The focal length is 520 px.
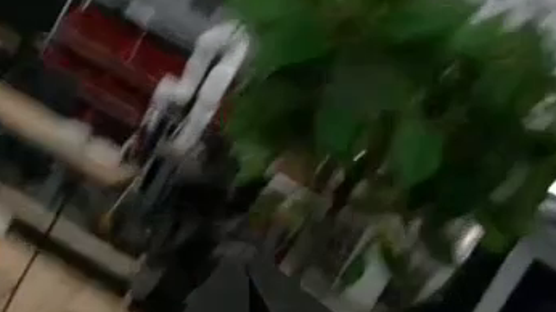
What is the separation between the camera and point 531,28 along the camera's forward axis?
340 millimetres

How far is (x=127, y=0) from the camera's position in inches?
176.57

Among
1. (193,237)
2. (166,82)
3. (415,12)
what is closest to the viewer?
(415,12)

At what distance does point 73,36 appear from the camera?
4372 millimetres

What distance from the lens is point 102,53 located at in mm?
4444

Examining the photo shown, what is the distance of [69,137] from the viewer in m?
2.153

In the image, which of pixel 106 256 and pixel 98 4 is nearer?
pixel 106 256

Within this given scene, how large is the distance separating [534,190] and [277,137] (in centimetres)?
15.6

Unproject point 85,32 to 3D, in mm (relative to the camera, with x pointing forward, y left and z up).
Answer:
(4404, 1666, 1068)

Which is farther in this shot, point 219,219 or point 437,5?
point 219,219

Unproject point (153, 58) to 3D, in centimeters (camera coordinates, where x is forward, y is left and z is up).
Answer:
(457.1, 110.9, 85.9)

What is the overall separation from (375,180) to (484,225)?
2.78 inches

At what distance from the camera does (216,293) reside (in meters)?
0.084

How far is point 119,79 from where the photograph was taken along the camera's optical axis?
4.494 metres

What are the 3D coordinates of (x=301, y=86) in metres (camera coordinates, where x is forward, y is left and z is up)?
(0.326, -0.013, 0.042)

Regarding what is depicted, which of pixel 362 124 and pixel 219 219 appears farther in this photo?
pixel 219 219

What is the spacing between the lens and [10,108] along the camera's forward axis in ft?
7.381

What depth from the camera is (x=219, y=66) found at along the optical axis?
252.0 cm

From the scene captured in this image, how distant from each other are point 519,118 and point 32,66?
3.161m

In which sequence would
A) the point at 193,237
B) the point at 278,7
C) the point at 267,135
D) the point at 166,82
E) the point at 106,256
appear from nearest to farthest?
the point at 278,7, the point at 267,135, the point at 193,237, the point at 106,256, the point at 166,82

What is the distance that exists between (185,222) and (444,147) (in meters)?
0.351

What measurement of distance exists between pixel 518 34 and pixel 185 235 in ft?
1.234

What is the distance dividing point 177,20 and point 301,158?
451.6cm
